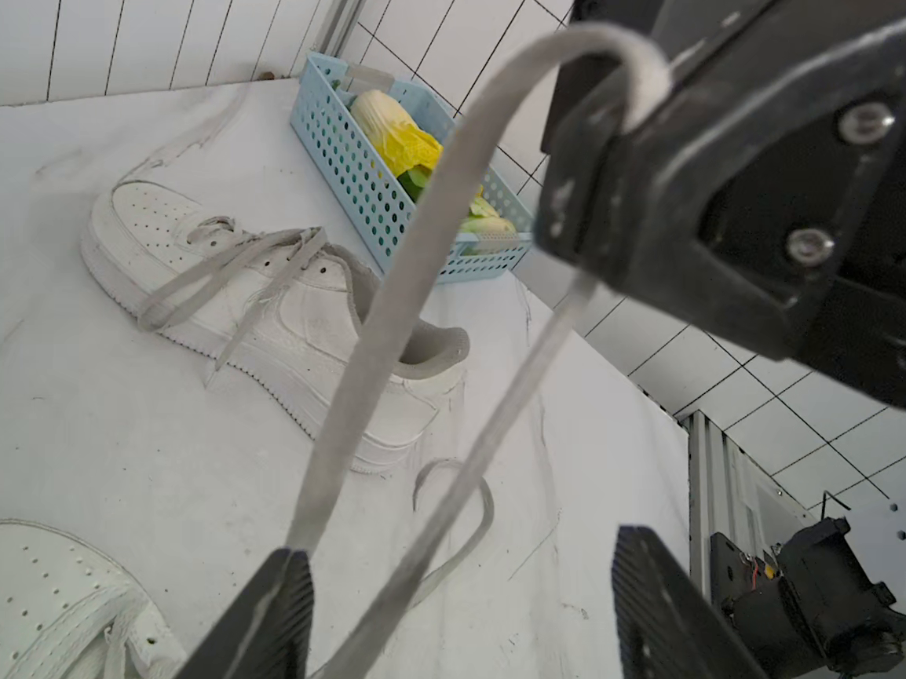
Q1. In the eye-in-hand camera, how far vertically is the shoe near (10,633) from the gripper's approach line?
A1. Down: 11.3 centimeters.

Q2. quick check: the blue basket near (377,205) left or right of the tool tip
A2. Left.

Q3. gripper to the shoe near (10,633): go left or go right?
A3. Left.

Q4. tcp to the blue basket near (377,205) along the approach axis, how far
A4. Approx. 43.0 centimeters.

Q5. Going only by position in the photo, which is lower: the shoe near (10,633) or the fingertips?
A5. The shoe near (10,633).

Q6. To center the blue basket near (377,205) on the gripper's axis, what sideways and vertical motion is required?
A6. Left: 5.3 centimeters, down: 9.9 centimeters.

